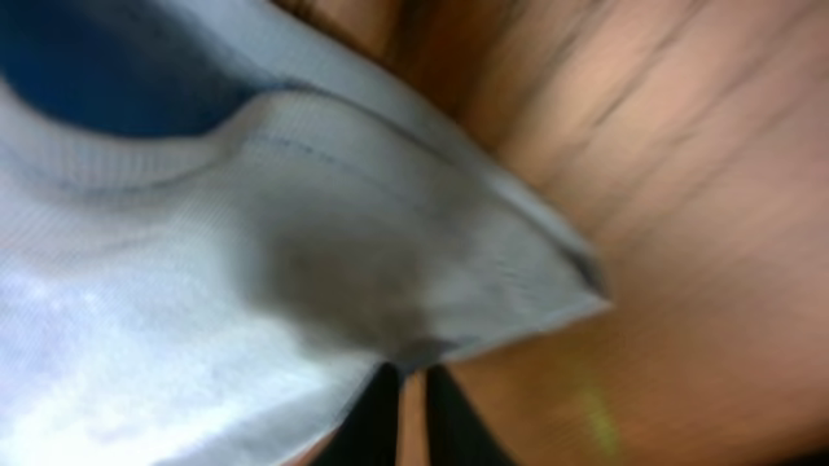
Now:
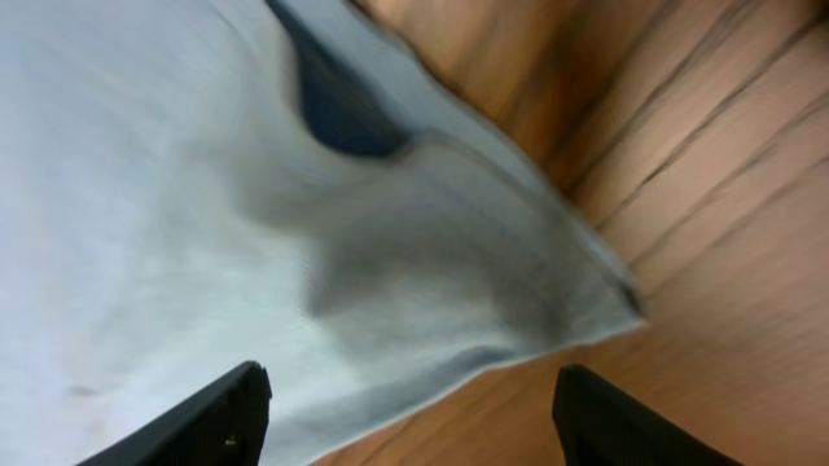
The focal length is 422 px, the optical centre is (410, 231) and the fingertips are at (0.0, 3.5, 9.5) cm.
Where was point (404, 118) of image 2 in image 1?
[250, 71]
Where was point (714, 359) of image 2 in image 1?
[703, 318]
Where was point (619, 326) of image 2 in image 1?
[574, 306]
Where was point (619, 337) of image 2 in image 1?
[574, 318]
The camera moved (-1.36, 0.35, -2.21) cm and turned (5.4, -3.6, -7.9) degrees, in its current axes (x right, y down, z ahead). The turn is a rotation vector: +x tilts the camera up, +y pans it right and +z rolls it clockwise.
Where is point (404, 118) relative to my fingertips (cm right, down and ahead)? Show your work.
Match in image 1: (250, 71)
Lens distortion: small
Corrected for the turn = (250, 71) rotated by (-5.4, 3.6, 7.9) degrees = (304, 100)
Disparity in x = 304 - 404 = -100 px
Pixels from centre = 304 - 410 = -106 px
Depth = (focal length × move right - pixels from centre × move ahead) / disparity = (422 × (-1.36) - (-106) × (-2.21)) / (-100) = (-573.92 - 234.26) / (-100) = -808.18 / (-100) = 8.1 cm
Right of the camera = (x - centre x) × depth / focal length = (404 - 410) × 8.1 / 422 = -0.1 cm
Down from the camera = (y - centre y) × depth / focal length = (118 - 231) × 8.1 / 422 = -2.2 cm
From the fingertips = (right, down, depth) - fingertips = (-0.1, -2.2, 8.1) - (0.0, 3.5, 9.5) = (-0.1, -5.7, -1.4) cm
Between the fingers? no
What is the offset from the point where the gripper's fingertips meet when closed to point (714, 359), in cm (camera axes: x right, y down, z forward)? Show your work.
Match in image 1: (703, 318)
Lens distortion: small
Corrected for the turn = (703, 318) rotated by (-5.4, 3.6, 7.9) degrees = (735, 411)
Disparity in y = 411 - 359 = 52 px
Pixels from centre = 411 - 231 = 180 px
Depth = (focal length × move down - pixels from centre × move ahead) / disparity = (422 × 0.35 - 180 × (-2.21)) / 52 = (147.7 - (-397.8)) / 52 = 545.5 / 52 = 10.5 cm
Right of the camera = (x - centre x) × depth / focal length = (714 - 410) × 10.5 / 422 = 7.6 cm
Down from the camera = (y - centre y) × depth / focal length = (359 - 231) × 10.5 / 422 = 3.2 cm
From the fingertips = (right, down, depth) - fingertips = (7.6, 3.2, 10.5) - (0.0, 3.5, 9.5) = (7.6, -0.3, 1.0) cm
Between the fingers? no
